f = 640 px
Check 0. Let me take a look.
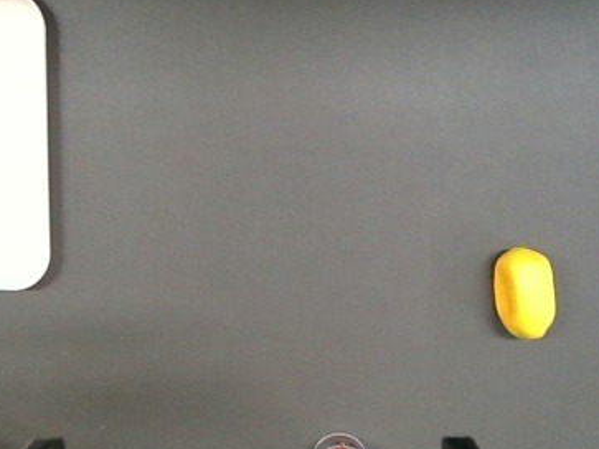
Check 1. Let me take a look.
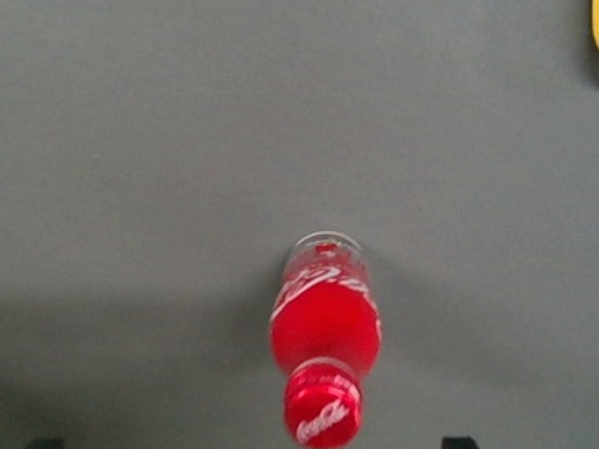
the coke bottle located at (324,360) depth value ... 22.2 cm
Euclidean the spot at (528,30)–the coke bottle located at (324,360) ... 24.8 cm
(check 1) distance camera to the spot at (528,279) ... 39.6 cm
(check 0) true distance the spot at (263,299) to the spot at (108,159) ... 19.1 cm
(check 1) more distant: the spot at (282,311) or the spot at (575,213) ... the spot at (575,213)
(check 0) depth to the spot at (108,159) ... 57.3 cm
